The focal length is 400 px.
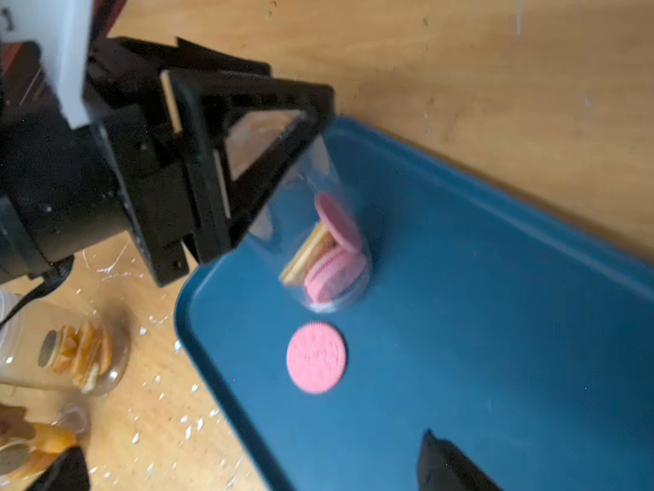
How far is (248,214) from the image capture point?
0.158 m

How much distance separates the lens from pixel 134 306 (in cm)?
37.0

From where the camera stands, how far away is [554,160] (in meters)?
0.273

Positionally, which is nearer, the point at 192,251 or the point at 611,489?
the point at 192,251

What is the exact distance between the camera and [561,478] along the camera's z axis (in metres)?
0.214

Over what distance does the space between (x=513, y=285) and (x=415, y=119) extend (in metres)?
0.137

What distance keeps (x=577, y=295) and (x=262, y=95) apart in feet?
0.633

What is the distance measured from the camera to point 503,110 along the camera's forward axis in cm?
29.8

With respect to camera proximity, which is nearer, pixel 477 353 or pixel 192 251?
pixel 192 251

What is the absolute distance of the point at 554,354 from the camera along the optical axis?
0.234m

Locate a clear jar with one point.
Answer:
(326, 229)

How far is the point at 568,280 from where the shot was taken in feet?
0.800

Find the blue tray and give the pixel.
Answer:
(536, 379)

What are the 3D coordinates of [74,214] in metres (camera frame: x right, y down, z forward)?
(-0.090, -0.010, 0.128)

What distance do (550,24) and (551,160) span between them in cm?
10.3

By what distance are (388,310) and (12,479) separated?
1.067 feet

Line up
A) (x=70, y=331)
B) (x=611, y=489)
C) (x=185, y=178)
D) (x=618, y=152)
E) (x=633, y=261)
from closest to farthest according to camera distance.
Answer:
(x=185, y=178) < (x=611, y=489) < (x=633, y=261) < (x=618, y=152) < (x=70, y=331)

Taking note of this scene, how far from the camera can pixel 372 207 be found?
0.305 m

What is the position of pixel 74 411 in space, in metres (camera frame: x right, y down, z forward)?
(-0.239, 0.147, 0.342)
